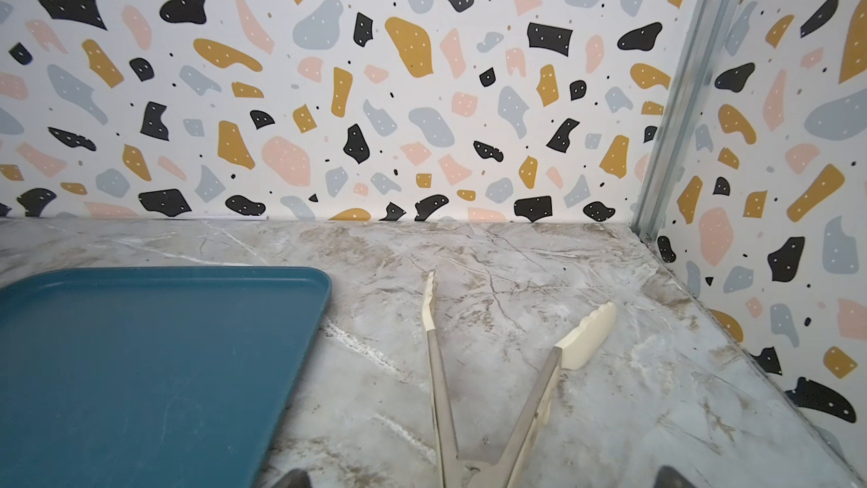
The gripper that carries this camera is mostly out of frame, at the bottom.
fingertips to the flat dark-teal tray at x=126, y=382 along approach axis:
4.7 inches.
the flat dark-teal tray at x=126, y=382 lateral position vs fingertips:
Left: 9.5 inches.
